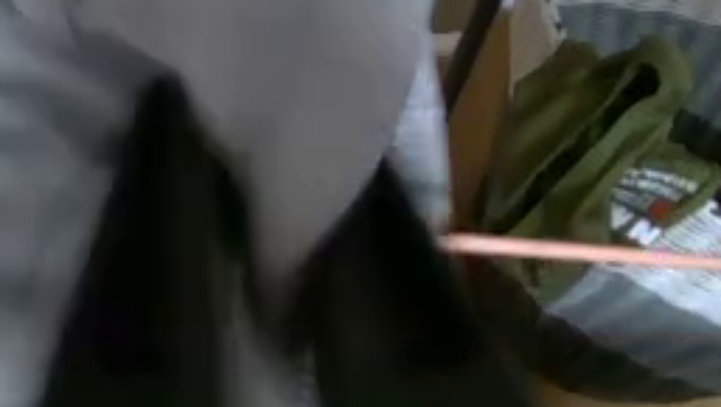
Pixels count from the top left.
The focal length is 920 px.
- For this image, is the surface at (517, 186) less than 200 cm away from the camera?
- Yes.
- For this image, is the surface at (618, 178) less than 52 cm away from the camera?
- No.
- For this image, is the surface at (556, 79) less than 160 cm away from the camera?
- Yes.
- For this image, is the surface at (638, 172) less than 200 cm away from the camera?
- Yes.
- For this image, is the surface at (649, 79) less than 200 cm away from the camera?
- Yes.
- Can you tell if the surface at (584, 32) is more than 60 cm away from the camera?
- Yes.
